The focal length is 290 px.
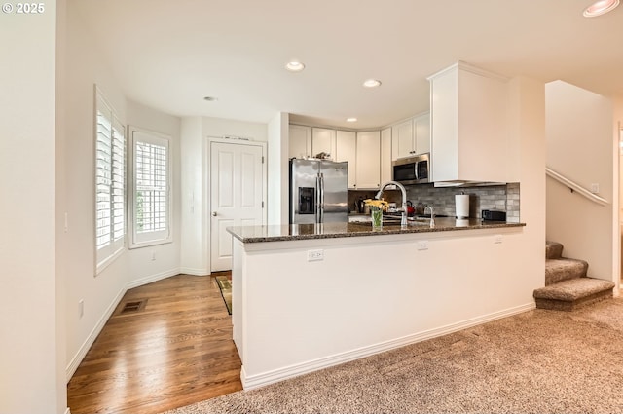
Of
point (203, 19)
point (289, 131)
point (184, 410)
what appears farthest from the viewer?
point (289, 131)

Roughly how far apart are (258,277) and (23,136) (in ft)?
4.29

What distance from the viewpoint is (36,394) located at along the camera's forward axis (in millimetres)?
1334

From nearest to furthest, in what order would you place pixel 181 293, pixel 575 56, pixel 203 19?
pixel 203 19 → pixel 575 56 → pixel 181 293

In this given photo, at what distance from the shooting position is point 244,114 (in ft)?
14.0

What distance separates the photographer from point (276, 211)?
14.0 feet

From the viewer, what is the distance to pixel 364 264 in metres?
2.08

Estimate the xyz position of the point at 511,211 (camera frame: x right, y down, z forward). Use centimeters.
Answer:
(207, 5, 298)

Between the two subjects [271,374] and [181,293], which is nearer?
[271,374]

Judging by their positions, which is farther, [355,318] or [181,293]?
[181,293]

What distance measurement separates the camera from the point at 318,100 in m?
3.59

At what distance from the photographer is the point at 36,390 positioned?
1.33 meters

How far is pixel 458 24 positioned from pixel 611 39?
4.15 ft

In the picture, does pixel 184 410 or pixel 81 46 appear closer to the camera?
pixel 184 410

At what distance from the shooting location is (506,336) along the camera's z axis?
2406 mm

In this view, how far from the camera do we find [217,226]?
4.56 meters

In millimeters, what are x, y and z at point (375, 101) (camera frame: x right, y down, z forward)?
(808, -1332, 3656)

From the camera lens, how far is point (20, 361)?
1.30 m

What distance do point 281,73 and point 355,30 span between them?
95 cm

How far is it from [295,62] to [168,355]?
2609 mm

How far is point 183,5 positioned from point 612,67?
3.70 m

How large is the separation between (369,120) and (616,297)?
3.79 metres

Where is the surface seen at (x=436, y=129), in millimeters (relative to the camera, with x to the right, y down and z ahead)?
(1230, -765, 2836)
